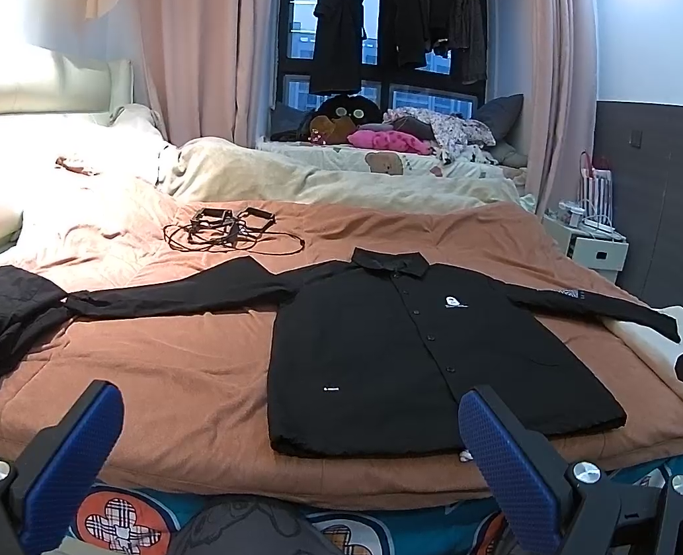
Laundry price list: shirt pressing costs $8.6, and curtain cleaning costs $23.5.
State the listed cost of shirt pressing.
Shirt pressing costs $8.6.
Is it the case that the orange-brown quilt located at 170,351 lies farther from the camera than point 80,222? (Y/N)
N
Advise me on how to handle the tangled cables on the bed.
Untangle them gently, without yanking.
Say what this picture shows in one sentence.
A black button-up shirt is spread out on a bed in a bedroom, with blue-padded gripper jaws in the foreground.
How far would I have to move to get from the orange-brown quilt located at 170,351 to point 133,65 in a straight line? Use centimetres. Roughly is fine. Number only.
179
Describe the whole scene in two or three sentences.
A bedroom is seen from over a bed with an orange-brown cover, where a black collared shirt lies flat near a tangle of black cables. Behind the bed, pink curtains frame a window with dark clothes hanging in front of it and plush toys and cushions piled below. A small pale cabinet stands on the right, and two blue-padded gripper jaws reach in from the bottom.
please estimate depth for the black button shirt located at 422,351
Use centimetres. Roughly is fine. Number only.
62
